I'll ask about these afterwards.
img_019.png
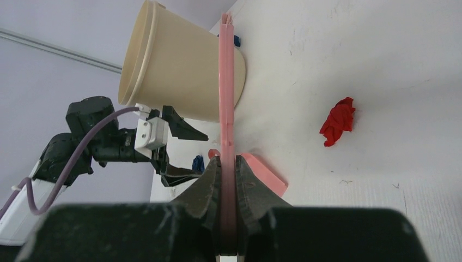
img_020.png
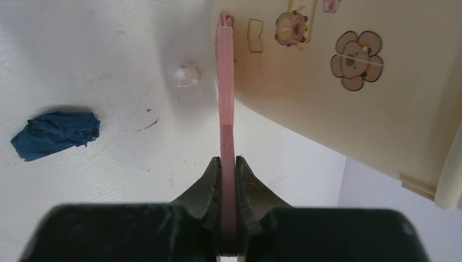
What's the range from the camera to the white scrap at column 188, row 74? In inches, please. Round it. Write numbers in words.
ten inches
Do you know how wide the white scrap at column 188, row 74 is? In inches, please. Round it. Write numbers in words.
one inch
